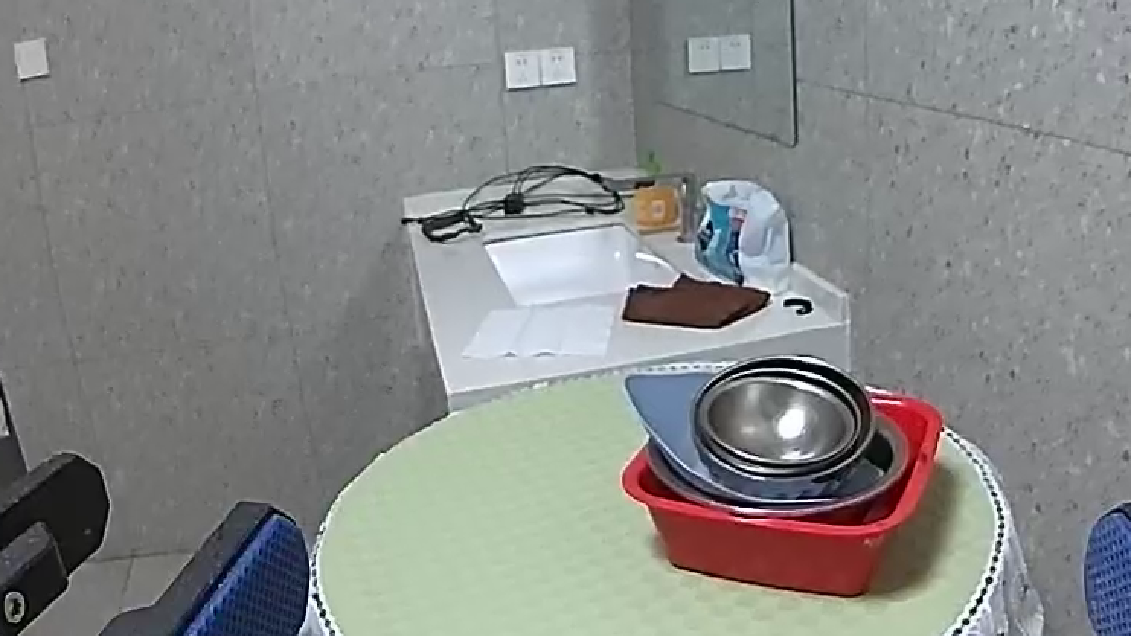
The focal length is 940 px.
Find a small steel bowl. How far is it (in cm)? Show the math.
Pixel: (773, 415)
Edge pixels: (692, 418), (874, 418)
Size in the image = 874 - 692 = 182 px
Real size ≈ 13.5 cm
Depth = focal length × real size / size in the image = 940 × 13.5 / 182 = 69.7 cm
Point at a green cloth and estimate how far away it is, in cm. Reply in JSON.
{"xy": [485, 566], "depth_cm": 68.9}
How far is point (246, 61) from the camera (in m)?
1.942
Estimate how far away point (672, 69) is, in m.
1.968
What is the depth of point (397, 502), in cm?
77.5
